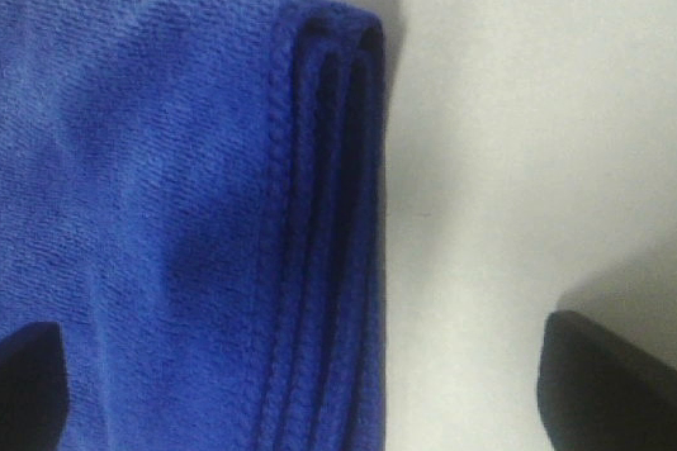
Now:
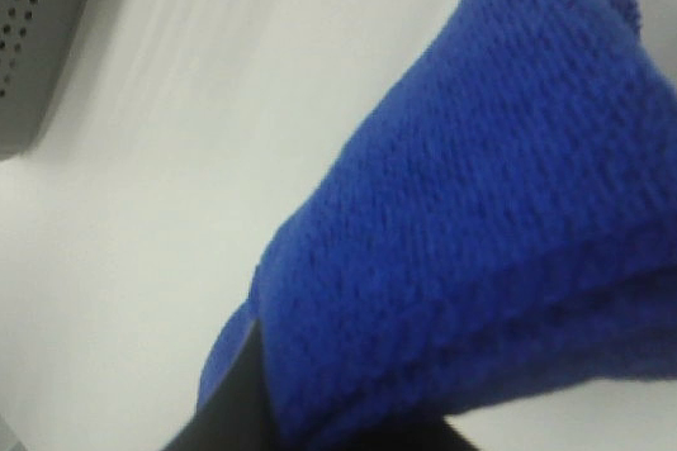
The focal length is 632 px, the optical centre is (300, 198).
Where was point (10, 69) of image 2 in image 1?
out of view
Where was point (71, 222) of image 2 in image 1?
out of view
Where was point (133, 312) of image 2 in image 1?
out of view
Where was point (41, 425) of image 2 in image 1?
out of view
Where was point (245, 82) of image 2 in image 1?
out of view
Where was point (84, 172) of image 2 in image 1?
out of view
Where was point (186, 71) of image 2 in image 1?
out of view
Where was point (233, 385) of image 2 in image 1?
on the gripper
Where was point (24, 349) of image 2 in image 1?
out of view
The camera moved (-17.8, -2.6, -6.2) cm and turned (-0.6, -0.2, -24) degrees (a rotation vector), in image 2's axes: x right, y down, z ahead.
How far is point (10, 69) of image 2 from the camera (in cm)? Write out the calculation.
Same point in image 1: out of view, so can't triangulate
Depth by eye ≈ 38.5 cm
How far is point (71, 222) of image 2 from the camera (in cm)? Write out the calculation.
Same point in image 1: out of view, so can't triangulate
Depth by eye ≈ 42.5 cm
